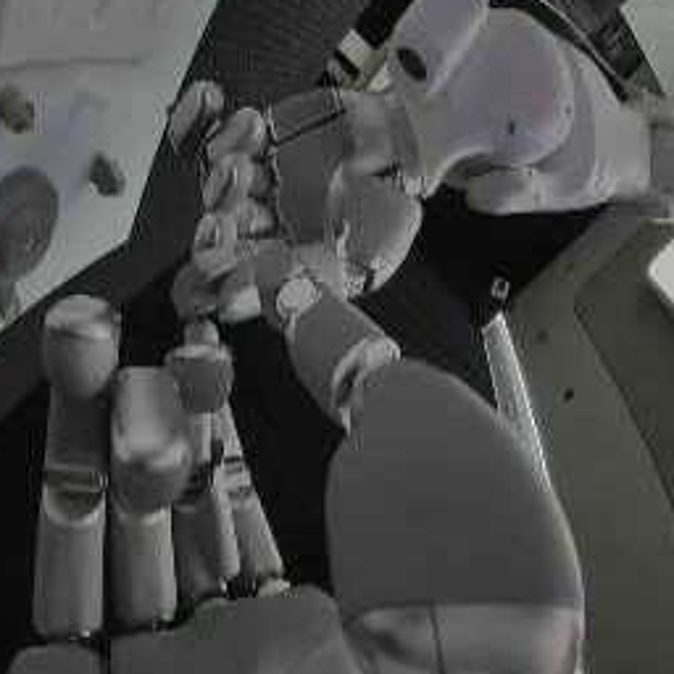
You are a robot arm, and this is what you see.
From the camera's viewpoint, is point column 80, row 43 closer in than point column 233, row 9? Return a boolean.
Answer:
true
From the camera's viewpoint, is the round socket at column 11, row 235 closer in than point column 548, row 346? Return a boolean.
Answer:
true
From the camera's viewpoint, is point column 90, row 32 closer in than point column 591, row 251? Return a boolean.
Answer:
true
